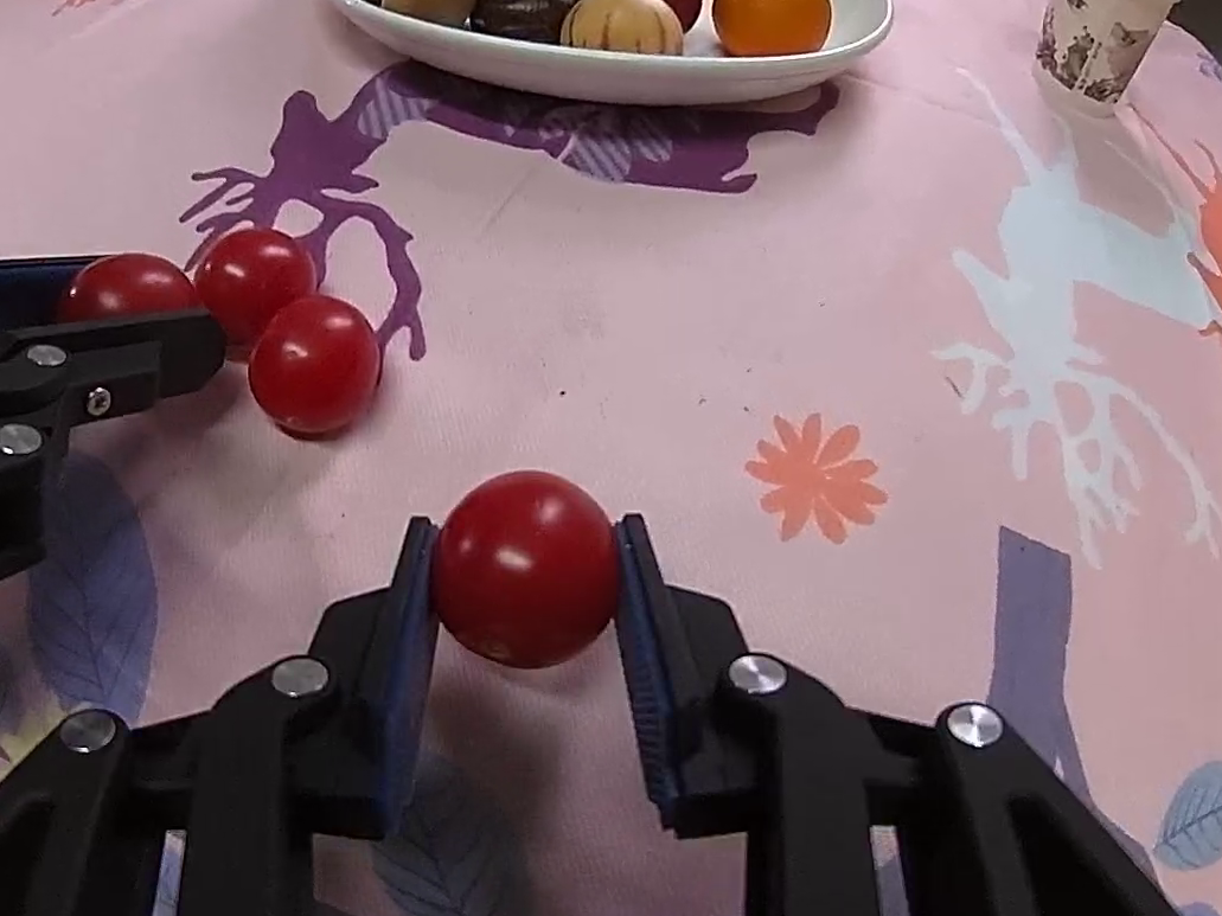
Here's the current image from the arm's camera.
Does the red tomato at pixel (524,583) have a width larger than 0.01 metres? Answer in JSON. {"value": true}
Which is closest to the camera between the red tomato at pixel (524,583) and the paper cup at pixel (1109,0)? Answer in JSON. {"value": "red tomato"}
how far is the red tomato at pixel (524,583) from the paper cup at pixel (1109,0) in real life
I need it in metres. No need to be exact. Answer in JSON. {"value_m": 0.36}
